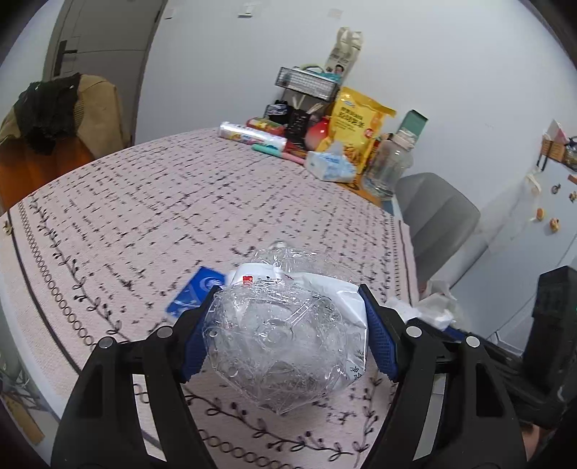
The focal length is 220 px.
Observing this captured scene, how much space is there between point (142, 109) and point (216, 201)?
1690mm

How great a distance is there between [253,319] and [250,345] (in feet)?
0.039

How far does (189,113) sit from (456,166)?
1581mm

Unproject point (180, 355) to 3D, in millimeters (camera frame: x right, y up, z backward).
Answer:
(-39, -45, -64)

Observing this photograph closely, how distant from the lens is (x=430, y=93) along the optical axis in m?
0.713

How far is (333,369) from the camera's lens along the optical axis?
0.080 meters

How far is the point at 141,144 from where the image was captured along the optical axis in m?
0.422

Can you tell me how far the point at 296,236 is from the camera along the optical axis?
357 mm

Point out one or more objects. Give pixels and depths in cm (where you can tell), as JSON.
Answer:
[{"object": "tissue pack", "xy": [330, 166], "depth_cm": 56.3}, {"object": "yellow snack bag", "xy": [357, 126], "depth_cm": 67.7}, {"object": "wire rack", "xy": [307, 81]}, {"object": "crushed clear plastic bottle", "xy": [285, 336]}, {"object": "clear jug", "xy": [390, 166]}, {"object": "pink patterned cloth", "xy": [180, 202], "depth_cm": 31.9}]

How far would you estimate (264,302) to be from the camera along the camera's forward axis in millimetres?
96

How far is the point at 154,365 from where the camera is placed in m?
0.054

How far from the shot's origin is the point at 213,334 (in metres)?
0.083

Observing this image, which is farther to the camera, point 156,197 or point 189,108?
point 189,108

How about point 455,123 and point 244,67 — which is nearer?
point 455,123

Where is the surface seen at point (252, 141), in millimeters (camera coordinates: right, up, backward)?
(-103, 261, -600)

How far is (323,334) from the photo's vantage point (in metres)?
0.088

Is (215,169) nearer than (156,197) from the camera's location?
No

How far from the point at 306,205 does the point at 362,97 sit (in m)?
0.488
